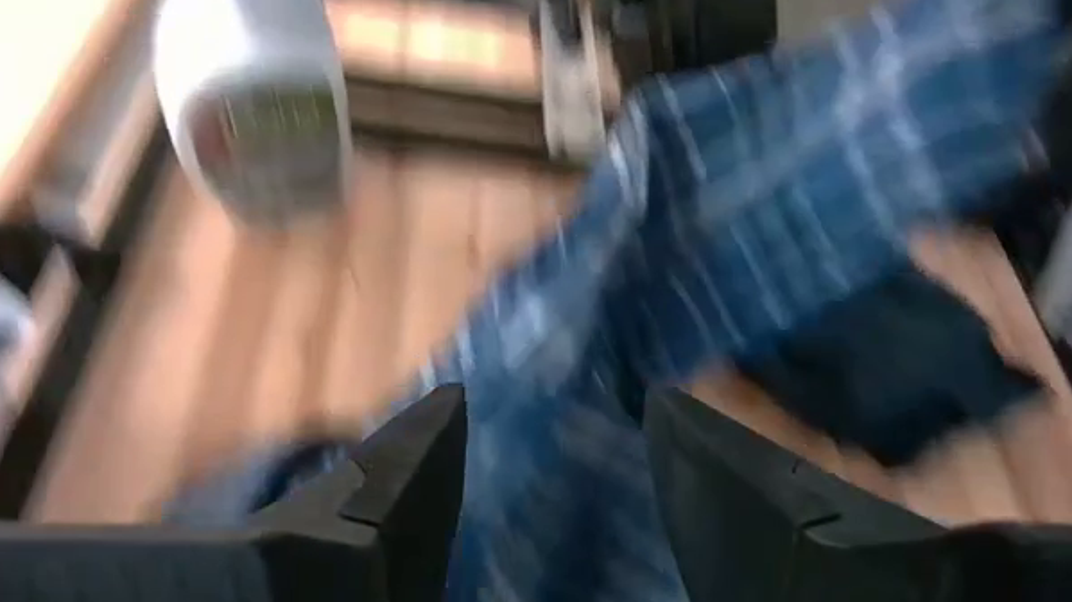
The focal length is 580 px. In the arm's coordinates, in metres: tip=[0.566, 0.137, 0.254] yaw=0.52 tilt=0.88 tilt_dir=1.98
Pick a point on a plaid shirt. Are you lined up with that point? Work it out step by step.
Plaid shirt: pixel (814, 183)
Where the gripper would land if lowered vertically: (472, 571)
Offset right in the image ≈ 0.146 m
Offset up in the image ≈ 0.152 m
Image right, in the arm's axes = (cos(yaw), sin(yaw)) = (cos(0.52), sin(0.52)) = (0.868, 0.497)
Image up, in the arm's axes = (-sin(yaw), cos(yaw)) = (-0.497, 0.868)
Move = offset right × image right + offset up × image up = 0.146 × (0.868, 0.497) + 0.152 × (-0.497, 0.868) = (0.051, 0.204) m
Target = tip + move = (0.566, 0.137) + (0.051, 0.204) = (0.617, 0.341) m
Length of the move = √(0.051² + 0.204²) = 0.210 m
Lined up (within 0.02 m)? 0.210 ≥ 0.02, so no
